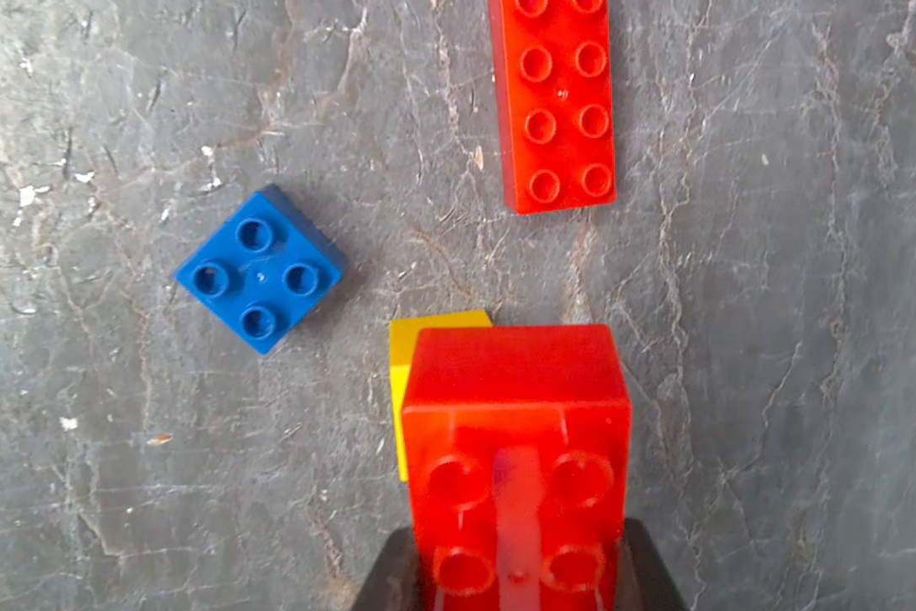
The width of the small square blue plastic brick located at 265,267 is 3.5 centimeters.
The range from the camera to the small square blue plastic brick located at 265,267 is 15.6 centimeters.
